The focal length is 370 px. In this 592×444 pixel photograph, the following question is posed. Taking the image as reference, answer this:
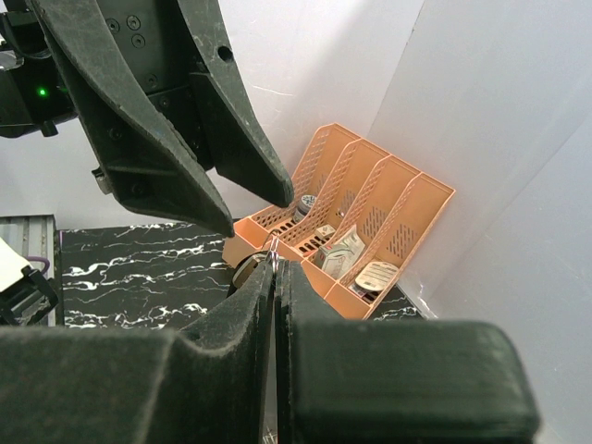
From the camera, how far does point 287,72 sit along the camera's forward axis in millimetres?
767

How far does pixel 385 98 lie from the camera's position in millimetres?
929

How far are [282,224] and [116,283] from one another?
0.425 meters

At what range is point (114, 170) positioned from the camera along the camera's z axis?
6.93 inches

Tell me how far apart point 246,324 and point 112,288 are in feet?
2.209

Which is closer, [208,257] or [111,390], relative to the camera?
[111,390]

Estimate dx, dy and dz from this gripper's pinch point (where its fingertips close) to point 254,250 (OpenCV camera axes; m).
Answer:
(-0.076, 0.033, 0.585)

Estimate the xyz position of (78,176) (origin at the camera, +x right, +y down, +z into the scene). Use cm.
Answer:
(-43.3, -9.8, 71.6)

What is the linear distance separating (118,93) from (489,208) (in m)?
0.750

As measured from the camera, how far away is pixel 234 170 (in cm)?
19.2

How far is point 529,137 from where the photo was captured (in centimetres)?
66.5

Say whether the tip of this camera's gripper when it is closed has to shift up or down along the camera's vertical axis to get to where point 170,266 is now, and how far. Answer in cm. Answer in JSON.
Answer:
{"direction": "down", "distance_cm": 6.8}

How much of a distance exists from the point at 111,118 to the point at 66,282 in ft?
1.966

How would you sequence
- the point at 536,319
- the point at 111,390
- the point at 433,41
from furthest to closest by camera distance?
the point at 433,41 → the point at 536,319 → the point at 111,390

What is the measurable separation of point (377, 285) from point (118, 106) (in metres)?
0.735

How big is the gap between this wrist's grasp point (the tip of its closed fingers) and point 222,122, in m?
0.079

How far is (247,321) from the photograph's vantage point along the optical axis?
82 mm

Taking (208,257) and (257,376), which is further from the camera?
(208,257)

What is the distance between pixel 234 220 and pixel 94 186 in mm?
330

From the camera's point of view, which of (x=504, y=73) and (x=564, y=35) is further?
(x=504, y=73)

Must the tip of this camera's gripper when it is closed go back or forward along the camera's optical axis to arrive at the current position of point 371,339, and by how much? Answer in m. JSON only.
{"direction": "back", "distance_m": 0.116}

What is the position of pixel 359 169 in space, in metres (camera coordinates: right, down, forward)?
(0.150, -0.134, 0.874)

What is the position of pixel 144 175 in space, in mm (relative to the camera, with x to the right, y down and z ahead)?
(-77, -26, 185)

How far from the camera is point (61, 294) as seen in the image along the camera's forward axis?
2.040 ft

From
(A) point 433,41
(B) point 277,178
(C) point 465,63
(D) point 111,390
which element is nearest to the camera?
(D) point 111,390

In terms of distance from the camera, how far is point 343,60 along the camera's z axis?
80.9cm

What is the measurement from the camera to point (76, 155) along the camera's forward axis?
0.688 m
